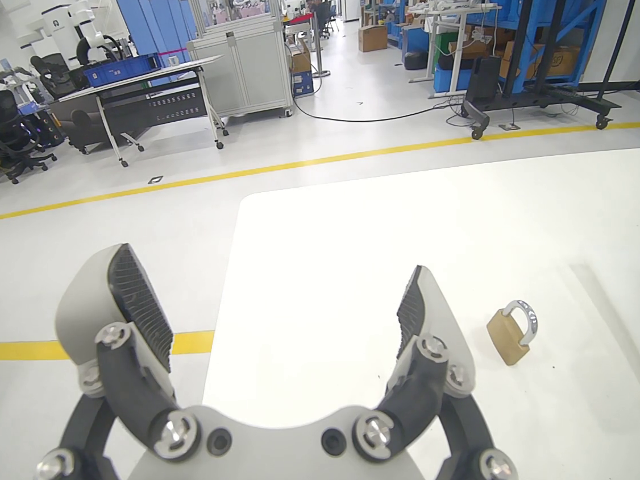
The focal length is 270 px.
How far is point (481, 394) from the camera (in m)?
0.24
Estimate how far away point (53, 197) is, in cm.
255.7
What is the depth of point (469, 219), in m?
0.40
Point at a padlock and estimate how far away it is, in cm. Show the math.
Position in the image: (511, 337)
Edge pixels: (501, 309), (528, 351)
Size in pixels = √((528 - 501)² + (351 - 309)²) = 50 px
Real size ≈ 4.2 cm
Distance = focal length · real size / size in pixels = 270 · 4.2 / 50 = 22.7 cm
